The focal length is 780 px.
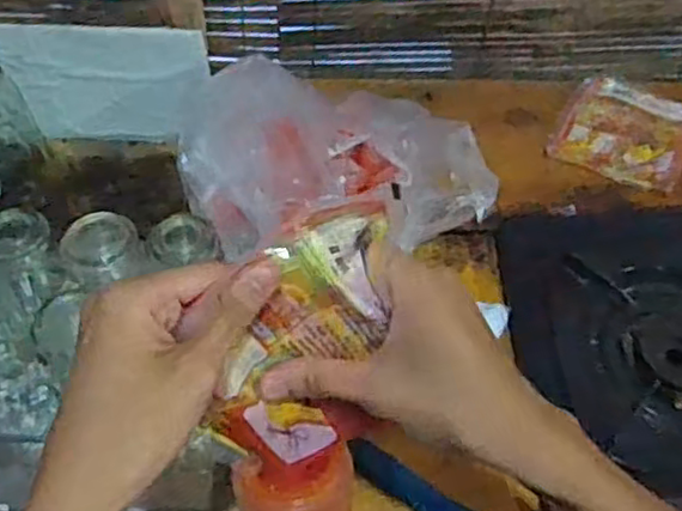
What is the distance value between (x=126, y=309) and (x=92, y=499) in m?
0.076

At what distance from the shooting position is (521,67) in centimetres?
90.8

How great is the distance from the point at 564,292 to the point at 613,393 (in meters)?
0.094

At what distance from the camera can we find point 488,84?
2.935 feet

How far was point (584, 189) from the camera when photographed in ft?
2.581

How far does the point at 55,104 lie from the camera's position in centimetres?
81.8

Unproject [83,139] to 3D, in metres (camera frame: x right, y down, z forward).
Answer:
(-0.275, -0.125, 0.843)

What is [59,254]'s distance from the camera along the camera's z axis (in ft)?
2.235

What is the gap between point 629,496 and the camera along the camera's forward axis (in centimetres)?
36.5

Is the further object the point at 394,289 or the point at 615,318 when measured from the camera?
the point at 615,318

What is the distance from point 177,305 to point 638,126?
0.661 meters

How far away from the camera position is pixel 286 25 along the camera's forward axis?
875 millimetres

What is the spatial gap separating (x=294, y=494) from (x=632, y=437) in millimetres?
327

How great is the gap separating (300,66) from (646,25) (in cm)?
40.7

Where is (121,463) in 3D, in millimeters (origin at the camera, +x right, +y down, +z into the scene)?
(-87, 83, 317)

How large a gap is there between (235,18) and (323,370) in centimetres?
58.0

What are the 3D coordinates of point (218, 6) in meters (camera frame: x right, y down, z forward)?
(-0.134, -0.273, 0.855)

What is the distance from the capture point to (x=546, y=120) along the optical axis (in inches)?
33.45

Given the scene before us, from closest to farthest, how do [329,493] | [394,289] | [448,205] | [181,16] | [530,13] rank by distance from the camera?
[394,289]
[329,493]
[448,205]
[181,16]
[530,13]

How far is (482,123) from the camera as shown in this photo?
0.862 meters

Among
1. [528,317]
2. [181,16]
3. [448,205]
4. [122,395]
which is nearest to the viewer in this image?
[122,395]

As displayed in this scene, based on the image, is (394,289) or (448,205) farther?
(448,205)

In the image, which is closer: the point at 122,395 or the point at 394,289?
the point at 122,395
